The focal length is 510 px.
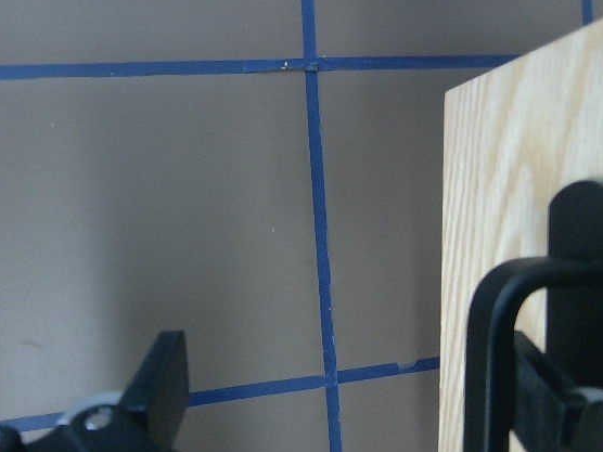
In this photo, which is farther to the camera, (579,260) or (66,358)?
(66,358)

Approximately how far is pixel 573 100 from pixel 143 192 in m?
0.271

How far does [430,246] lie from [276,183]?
0.129 m

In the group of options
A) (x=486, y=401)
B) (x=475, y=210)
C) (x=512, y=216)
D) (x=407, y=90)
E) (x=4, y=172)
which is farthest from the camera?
(x=407, y=90)

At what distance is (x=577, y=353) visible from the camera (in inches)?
5.94

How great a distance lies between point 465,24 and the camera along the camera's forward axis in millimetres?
391

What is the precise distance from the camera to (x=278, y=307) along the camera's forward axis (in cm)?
37.3

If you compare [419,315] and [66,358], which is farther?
[419,315]

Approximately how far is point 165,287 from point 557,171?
0.873 feet

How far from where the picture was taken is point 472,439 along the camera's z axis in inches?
5.52

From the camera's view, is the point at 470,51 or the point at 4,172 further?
the point at 470,51

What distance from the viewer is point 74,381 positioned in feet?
1.147

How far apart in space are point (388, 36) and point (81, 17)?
8.55 inches

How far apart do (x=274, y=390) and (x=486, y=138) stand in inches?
9.53

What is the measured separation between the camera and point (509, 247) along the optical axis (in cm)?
20.6

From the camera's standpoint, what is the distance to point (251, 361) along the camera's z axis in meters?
0.372

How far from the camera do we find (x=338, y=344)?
38.3cm

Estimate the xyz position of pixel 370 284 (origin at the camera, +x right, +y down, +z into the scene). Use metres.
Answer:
(0.052, 0.044, 0.386)

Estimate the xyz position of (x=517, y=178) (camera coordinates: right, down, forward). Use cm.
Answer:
(8.7, -1.9, 20.3)

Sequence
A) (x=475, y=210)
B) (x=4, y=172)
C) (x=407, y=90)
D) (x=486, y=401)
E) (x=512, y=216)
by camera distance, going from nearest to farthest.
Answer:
(x=486, y=401)
(x=512, y=216)
(x=475, y=210)
(x=4, y=172)
(x=407, y=90)

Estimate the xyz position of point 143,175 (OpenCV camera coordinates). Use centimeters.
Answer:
(-10.9, -3.5, 35.1)

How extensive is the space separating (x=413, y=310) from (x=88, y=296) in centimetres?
23.8

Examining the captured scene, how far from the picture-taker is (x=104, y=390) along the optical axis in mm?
354
